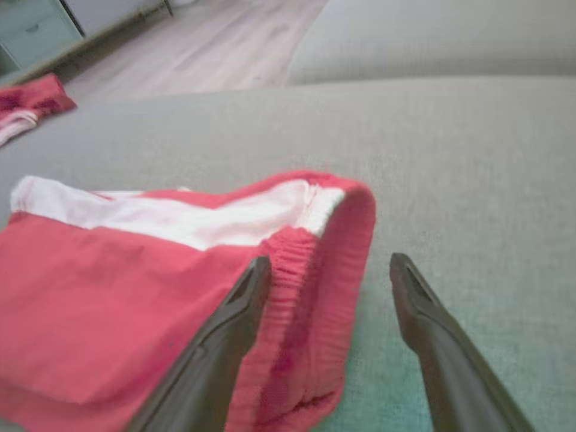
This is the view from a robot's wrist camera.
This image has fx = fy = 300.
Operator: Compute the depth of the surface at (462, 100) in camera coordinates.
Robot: Around 259 millimetres.
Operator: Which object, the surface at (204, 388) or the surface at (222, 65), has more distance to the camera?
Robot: I'd go with the surface at (222, 65).
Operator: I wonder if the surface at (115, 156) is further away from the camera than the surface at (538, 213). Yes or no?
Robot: yes
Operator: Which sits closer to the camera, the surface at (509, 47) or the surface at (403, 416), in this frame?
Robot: The surface at (403, 416), it seems.
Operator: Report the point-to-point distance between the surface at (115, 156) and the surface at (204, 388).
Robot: Straight line: 315 millimetres.
